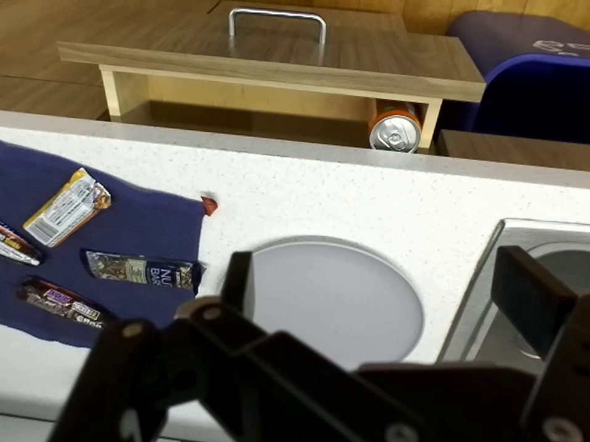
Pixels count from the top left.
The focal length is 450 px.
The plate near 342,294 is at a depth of 55.0 centimeters.
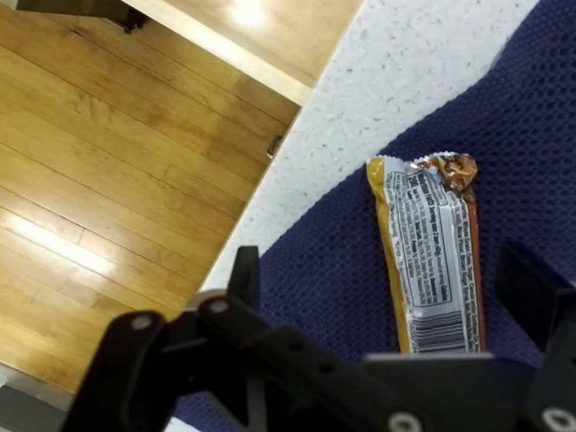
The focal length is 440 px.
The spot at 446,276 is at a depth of 20.2 centimeters.
